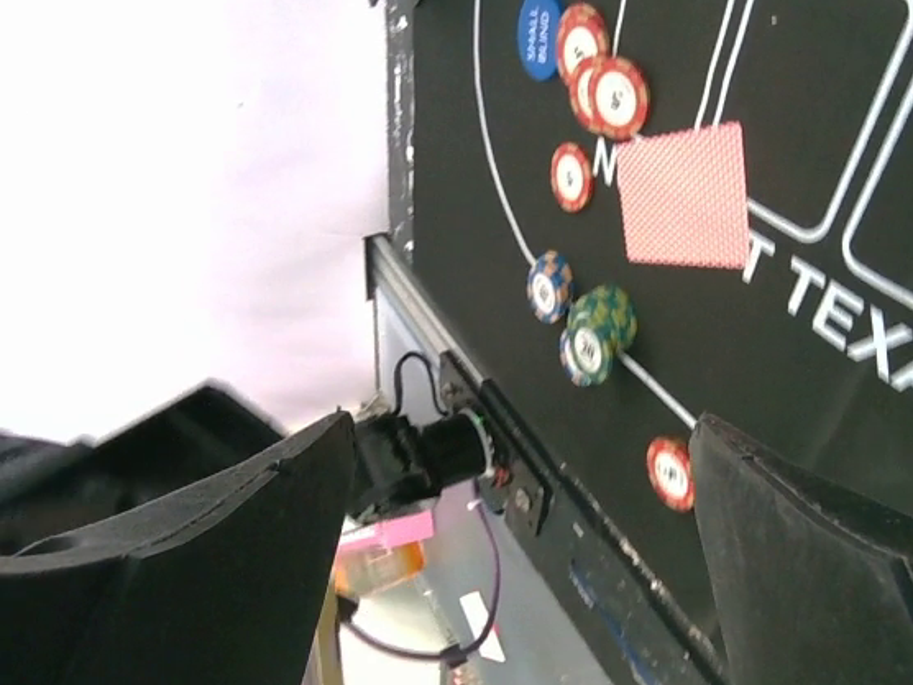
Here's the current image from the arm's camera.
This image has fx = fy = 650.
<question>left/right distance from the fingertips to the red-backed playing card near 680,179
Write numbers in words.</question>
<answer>right eight centimetres</answer>
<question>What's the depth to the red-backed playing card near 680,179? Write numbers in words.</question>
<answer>thirty-two centimetres</answer>
